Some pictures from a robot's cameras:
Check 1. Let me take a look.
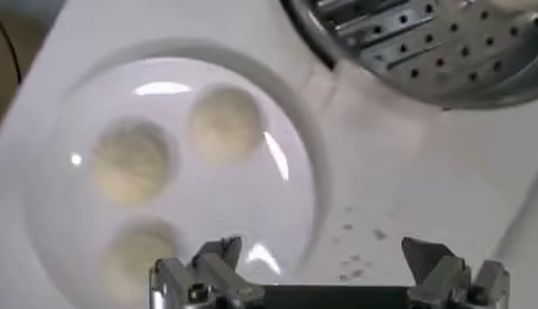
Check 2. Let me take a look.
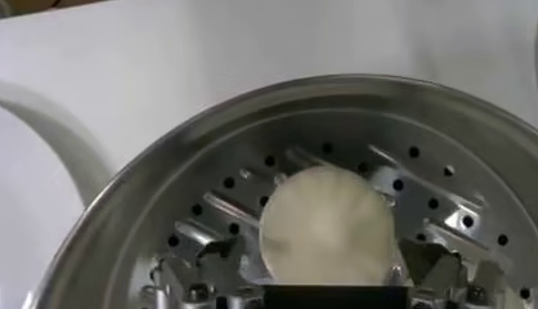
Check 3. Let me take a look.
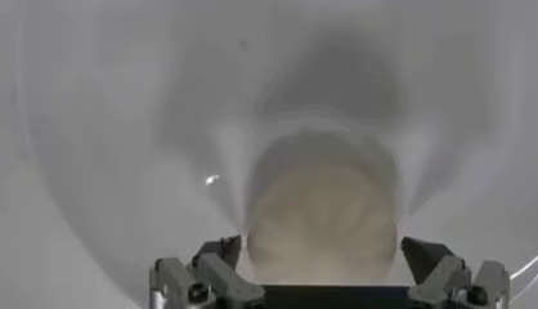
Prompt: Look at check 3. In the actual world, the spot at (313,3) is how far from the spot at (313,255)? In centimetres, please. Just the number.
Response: 13.7

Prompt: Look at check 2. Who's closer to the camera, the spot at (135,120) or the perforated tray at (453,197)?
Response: perforated tray at (453,197)

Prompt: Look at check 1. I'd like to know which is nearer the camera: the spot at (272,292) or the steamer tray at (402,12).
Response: spot at (272,292)

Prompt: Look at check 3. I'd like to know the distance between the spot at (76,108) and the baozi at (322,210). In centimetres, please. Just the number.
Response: 13.8

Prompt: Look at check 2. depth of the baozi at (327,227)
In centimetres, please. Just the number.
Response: 24.0

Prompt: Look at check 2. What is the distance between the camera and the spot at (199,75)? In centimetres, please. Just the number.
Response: 41.1

